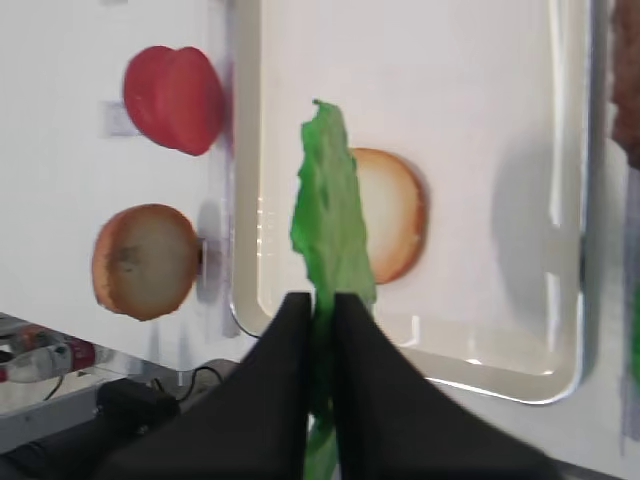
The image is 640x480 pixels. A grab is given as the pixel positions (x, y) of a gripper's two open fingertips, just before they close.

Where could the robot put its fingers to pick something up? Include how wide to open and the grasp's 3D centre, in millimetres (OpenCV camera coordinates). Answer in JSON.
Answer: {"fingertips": [[180, 40], [181, 159]], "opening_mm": 90, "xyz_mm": [-109, -96, 377]}

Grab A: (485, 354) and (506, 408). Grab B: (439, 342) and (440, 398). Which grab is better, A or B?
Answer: A

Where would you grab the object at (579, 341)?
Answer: [[498, 350], [526, 415]]

